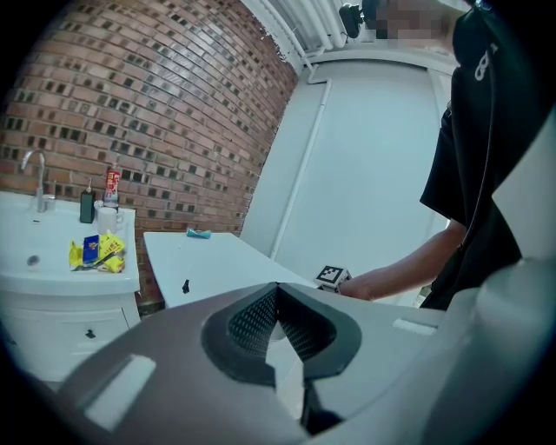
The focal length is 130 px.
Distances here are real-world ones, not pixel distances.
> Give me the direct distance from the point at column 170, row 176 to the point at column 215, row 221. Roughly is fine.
About 43cm
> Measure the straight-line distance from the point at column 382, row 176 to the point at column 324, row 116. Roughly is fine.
About 64cm
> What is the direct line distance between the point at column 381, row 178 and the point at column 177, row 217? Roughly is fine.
About 126cm
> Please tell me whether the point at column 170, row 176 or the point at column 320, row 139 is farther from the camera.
The point at column 320, row 139
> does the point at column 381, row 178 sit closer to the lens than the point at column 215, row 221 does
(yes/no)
Yes
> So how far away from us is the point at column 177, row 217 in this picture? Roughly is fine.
About 68cm
